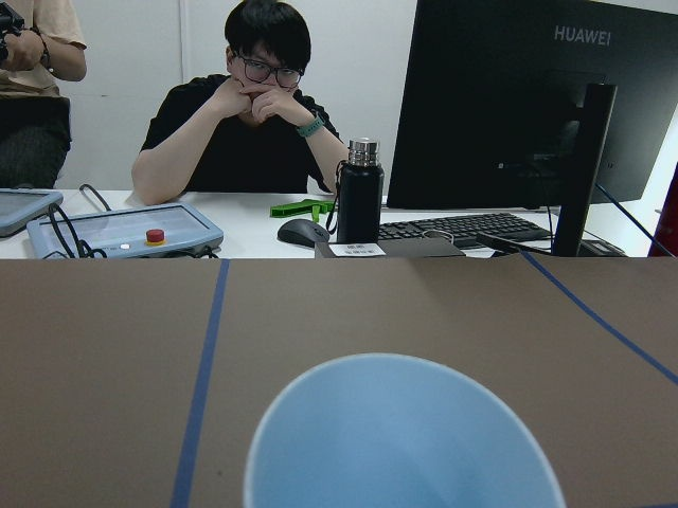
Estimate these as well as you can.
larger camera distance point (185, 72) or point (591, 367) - point (185, 72)
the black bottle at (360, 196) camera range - 30.5 in
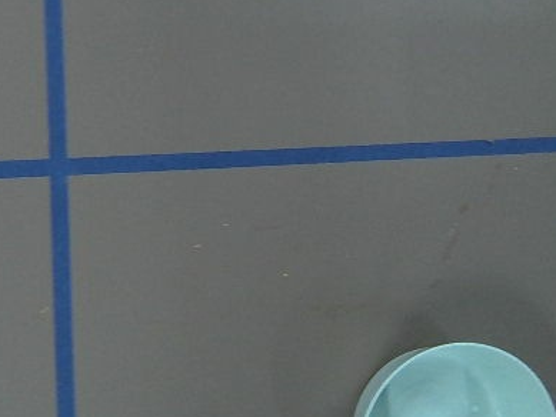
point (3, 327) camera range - 14.7 in
